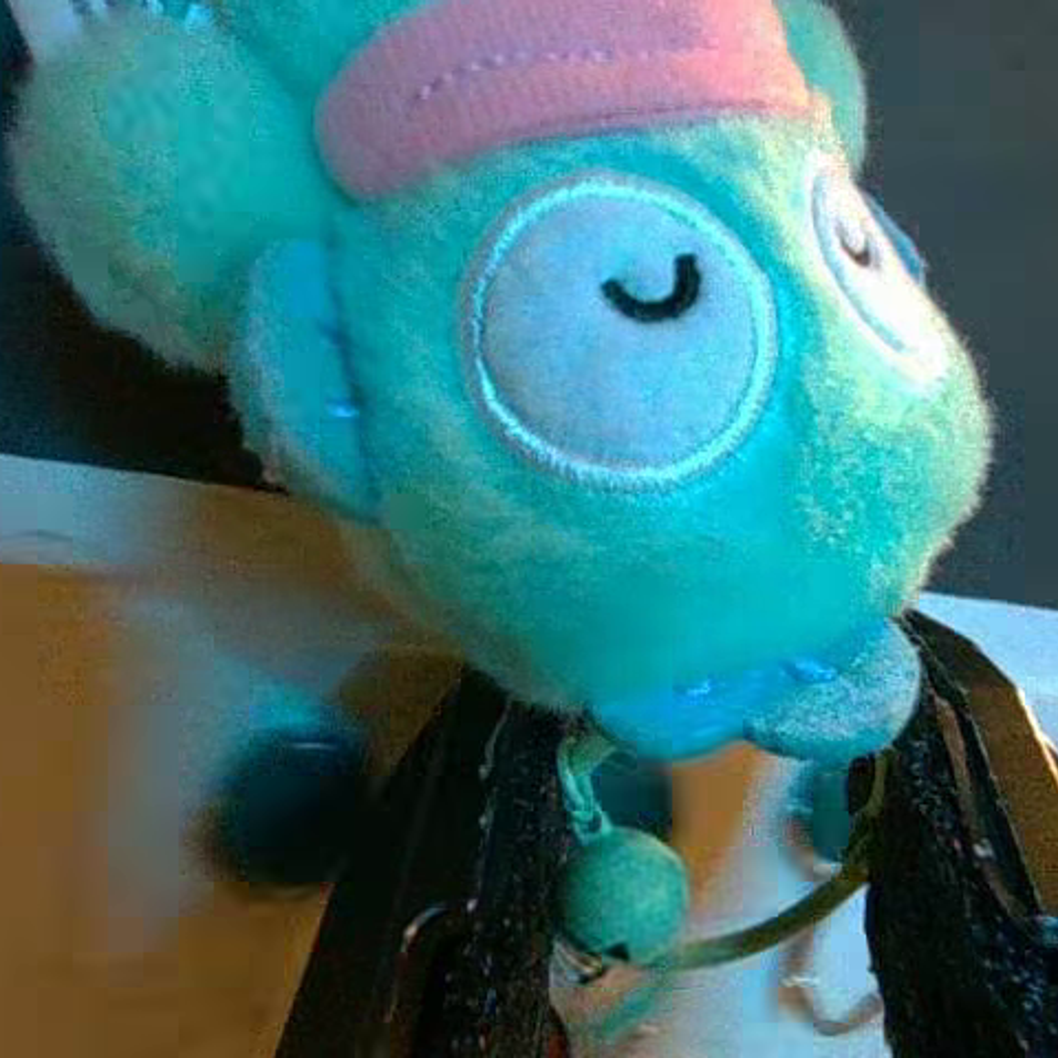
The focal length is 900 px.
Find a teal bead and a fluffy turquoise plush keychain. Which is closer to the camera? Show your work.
Teal bead: at (624, 893), depth ≈ 9.0 cm
Fluffy turquoise plush keychain: at (545, 285), depth ≈ 6.5 cm
Depths: 6.5 < 9.0
Answer: fluffy turquoise plush keychain
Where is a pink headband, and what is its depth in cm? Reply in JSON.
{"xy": [461, 78], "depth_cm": 6.5}
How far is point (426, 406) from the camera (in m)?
0.066
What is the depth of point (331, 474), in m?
0.068
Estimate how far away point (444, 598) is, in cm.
7.1
